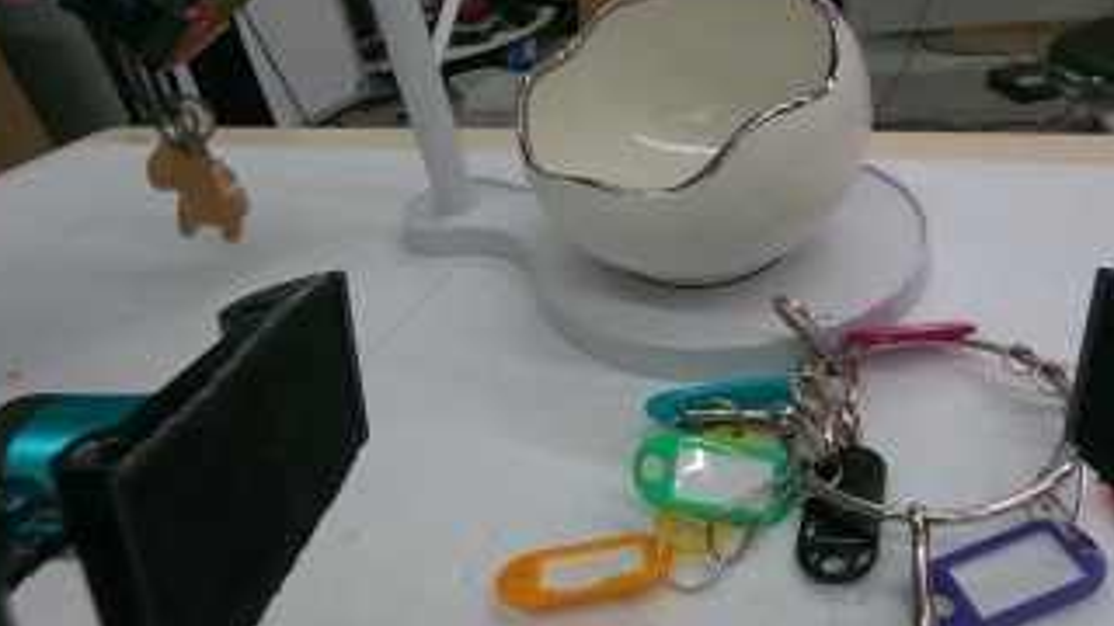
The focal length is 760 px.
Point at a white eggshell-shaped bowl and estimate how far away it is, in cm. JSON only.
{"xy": [691, 119], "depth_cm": 33.7}
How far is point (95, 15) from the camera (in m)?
0.299
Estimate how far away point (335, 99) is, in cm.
263.7
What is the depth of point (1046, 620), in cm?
17.9
